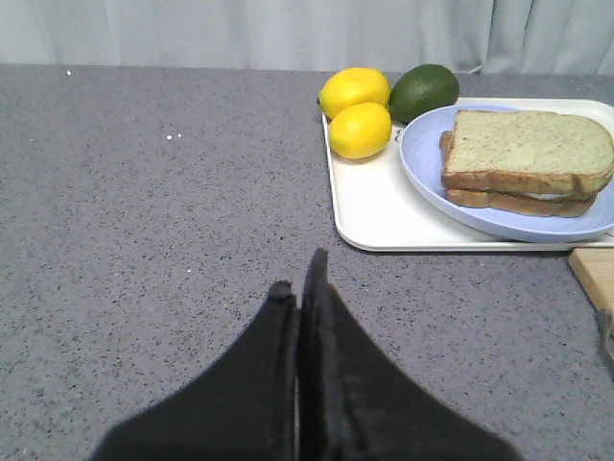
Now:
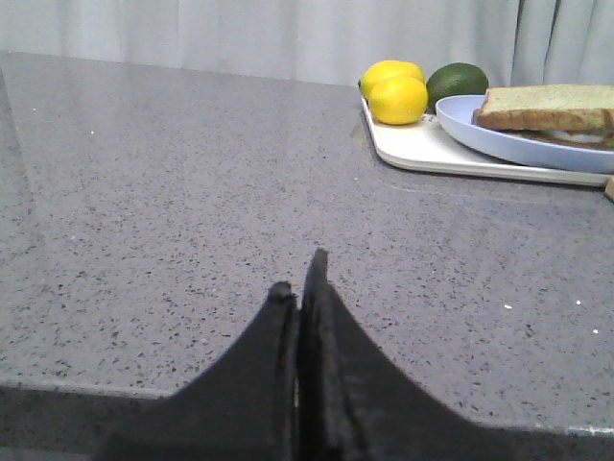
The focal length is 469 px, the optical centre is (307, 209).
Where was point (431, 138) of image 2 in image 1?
[395, 180]
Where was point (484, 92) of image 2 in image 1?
[454, 103]
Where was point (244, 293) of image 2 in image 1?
out of view
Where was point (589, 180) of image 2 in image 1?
[554, 247]
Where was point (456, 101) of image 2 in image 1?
[423, 124]
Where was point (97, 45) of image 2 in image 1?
[19, 47]
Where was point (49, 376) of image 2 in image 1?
out of view
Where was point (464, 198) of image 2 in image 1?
[424, 299]
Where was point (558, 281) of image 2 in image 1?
hidden
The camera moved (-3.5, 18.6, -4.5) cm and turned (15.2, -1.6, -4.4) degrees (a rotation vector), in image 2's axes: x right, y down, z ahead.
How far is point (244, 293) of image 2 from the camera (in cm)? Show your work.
Same point in image 1: out of view, so can't triangulate
Depth ≈ 24.9 cm
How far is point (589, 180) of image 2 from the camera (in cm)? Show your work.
Same point in image 1: (554, 247)
Lens distortion: small
With the camera's turn undone = (554, 247) rotated by (-15.2, 1.6, 4.4) degrees = (579, 401)
Disparity in y = 401 − 180 = 221 px
Pixels from centre = 401 − 209 = 192 px
Depth = (focal length × move down − pixels from centre × move ahead) ÷ disparity = (469 × 18.6 − 192 × (-4.5)) ÷ 221 = (8723.4 − (-864)) ÷ 221 = 9587.4 ÷ 221 = 43.4 cm
